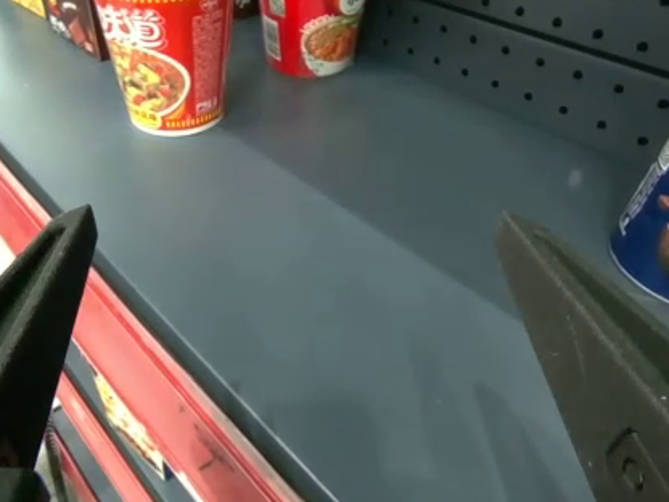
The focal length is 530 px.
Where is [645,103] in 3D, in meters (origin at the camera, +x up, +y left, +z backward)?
(0.094, -0.196, -0.361)

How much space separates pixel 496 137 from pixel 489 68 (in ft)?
0.235

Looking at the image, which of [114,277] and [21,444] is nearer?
[21,444]

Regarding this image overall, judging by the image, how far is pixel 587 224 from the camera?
1.042 feet

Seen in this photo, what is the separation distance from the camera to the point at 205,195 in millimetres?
314

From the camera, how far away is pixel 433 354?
24.7 centimetres

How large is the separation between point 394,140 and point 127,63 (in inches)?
7.39

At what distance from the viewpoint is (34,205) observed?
0.293 metres

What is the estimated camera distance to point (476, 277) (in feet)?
0.922

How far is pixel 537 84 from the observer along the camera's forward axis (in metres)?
0.395

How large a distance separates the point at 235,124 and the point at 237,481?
24.6 centimetres

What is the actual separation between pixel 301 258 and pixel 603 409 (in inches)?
7.91

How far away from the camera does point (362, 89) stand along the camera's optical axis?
0.419 m

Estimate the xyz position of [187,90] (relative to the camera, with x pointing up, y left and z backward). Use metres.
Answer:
(0.110, 0.101, -0.348)

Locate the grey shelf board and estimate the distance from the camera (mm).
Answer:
(361,274), 277 mm

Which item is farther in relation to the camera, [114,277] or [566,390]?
[114,277]

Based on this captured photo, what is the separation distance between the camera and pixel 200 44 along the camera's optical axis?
1.094 feet

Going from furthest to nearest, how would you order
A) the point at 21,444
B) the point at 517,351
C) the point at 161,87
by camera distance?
the point at 161,87, the point at 517,351, the point at 21,444
